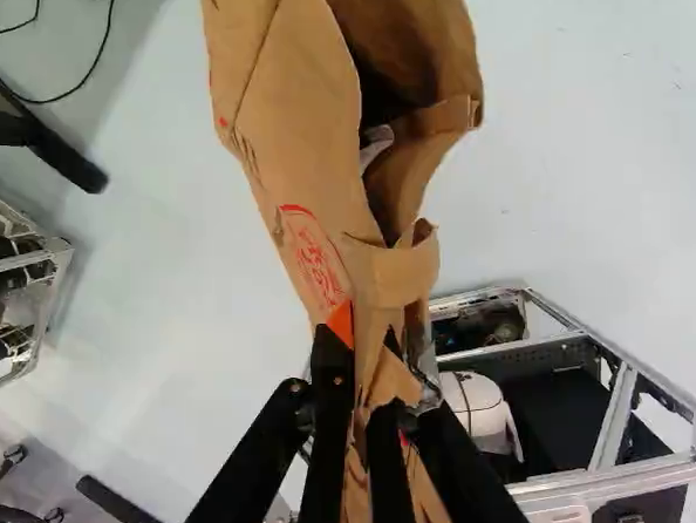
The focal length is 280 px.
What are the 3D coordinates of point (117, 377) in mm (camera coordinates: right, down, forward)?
(-810, 408, 975)

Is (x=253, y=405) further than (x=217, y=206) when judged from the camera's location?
Yes

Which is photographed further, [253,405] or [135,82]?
[253,405]

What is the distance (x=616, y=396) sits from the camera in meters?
0.331

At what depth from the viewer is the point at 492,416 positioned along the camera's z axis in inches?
14.52

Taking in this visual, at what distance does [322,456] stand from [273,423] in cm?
2.4

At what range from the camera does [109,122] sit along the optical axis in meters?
0.752

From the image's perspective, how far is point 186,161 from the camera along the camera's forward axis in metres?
0.760

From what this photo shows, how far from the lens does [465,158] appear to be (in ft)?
2.282

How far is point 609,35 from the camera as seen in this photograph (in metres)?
0.599

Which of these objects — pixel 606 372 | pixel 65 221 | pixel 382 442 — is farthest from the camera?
pixel 65 221

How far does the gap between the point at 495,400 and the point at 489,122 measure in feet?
2.041

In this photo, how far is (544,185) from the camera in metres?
0.695

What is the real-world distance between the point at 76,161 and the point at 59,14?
0.368 m

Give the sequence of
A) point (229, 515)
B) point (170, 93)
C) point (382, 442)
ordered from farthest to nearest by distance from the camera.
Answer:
point (170, 93)
point (382, 442)
point (229, 515)

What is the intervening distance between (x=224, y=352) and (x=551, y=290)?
1005 mm

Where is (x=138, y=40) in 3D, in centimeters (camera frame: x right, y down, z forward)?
(-51.5, -54.4, 69.3)

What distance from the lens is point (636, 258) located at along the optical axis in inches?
28.19

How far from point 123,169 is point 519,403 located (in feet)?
3.513

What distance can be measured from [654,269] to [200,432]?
152.7 centimetres

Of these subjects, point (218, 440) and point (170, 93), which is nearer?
point (170, 93)

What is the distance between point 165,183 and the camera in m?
0.781

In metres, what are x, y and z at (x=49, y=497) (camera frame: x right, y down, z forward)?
(-1.388, 1.097, 1.211)
